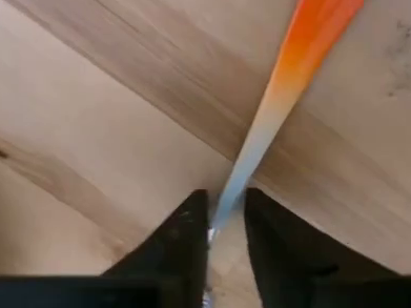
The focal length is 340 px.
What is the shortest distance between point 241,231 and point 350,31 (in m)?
0.064

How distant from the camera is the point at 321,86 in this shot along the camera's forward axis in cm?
8.9

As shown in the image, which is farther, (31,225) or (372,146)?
(31,225)

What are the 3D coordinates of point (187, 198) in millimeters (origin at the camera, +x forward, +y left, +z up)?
(99, 5, -13)

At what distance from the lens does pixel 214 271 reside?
114 millimetres

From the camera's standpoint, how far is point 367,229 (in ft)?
0.337

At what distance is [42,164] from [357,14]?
0.099 m

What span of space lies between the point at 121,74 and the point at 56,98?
0.85 inches

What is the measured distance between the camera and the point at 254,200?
0.098 metres

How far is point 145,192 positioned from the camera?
4.18 inches

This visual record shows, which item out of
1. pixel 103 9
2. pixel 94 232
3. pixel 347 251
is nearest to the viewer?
pixel 347 251

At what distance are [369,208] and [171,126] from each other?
0.205 feet

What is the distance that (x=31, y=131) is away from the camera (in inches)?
4.04

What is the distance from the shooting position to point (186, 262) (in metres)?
0.063

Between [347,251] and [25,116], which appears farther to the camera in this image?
[25,116]

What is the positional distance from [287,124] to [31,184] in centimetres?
8.2

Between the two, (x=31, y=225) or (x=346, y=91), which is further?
(x=31, y=225)

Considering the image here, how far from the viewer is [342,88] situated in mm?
89

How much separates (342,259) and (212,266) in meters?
0.058

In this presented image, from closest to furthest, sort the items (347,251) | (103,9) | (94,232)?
(347,251) < (103,9) < (94,232)

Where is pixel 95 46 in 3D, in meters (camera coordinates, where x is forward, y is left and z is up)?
(0.092, 0.030, 0.029)

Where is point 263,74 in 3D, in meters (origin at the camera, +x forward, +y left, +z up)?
(0.090, -0.015, 0.021)

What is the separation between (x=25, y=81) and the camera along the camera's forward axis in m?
0.097
